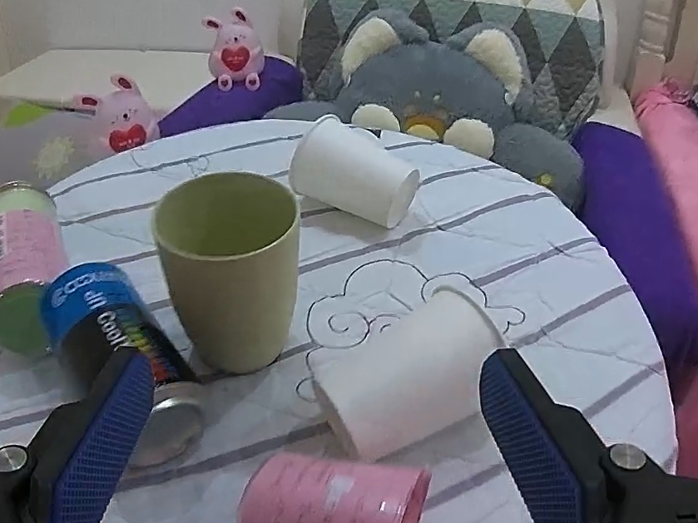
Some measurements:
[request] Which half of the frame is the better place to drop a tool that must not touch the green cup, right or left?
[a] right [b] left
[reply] a
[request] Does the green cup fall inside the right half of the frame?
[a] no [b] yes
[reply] a
